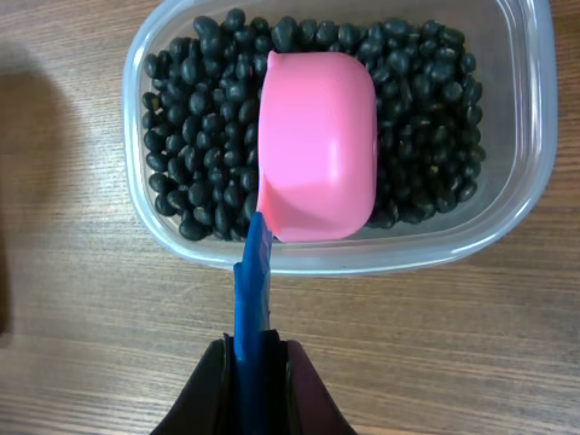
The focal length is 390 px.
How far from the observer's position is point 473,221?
0.469 feet

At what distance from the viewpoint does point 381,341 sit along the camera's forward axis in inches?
8.52

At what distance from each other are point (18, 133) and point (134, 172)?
0.17 m

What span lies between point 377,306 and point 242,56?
14.4cm

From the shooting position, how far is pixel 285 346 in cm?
8.7

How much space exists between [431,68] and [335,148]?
78 millimetres

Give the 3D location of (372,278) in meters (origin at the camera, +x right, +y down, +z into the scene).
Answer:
(0.044, 0.033, 0.217)

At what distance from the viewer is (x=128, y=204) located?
0.25 meters

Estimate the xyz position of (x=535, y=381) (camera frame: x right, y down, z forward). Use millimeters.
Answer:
(120, 80, 201)

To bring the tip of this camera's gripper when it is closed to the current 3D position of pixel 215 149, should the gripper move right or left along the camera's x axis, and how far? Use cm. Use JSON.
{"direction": "left", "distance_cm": 2.3}

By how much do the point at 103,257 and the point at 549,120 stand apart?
0.25m

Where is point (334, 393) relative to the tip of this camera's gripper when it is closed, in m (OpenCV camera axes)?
(0.032, 0.064, 0.128)

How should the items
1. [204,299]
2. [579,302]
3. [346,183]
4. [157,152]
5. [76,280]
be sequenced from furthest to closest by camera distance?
1. [76,280]
2. [204,299]
3. [579,302]
4. [157,152]
5. [346,183]

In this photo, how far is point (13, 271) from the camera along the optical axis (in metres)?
0.27

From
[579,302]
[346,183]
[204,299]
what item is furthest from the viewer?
[204,299]

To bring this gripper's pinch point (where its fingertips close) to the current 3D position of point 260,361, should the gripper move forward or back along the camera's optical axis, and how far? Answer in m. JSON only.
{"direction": "back", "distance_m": 0.017}

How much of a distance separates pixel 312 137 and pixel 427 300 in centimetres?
12.6

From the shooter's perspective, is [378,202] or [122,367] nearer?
[378,202]

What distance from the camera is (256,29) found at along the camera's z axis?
16.4 centimetres

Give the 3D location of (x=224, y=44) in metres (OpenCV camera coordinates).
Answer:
(-0.028, -0.073, 0.163)

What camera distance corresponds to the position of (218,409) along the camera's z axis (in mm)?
64

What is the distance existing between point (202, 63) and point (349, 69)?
0.07 metres

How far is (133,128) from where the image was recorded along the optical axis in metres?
0.16

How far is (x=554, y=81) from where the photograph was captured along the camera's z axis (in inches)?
5.17

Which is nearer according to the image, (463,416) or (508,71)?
(508,71)

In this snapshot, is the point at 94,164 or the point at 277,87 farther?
the point at 94,164

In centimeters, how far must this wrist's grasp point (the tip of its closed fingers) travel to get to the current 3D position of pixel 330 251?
6.6
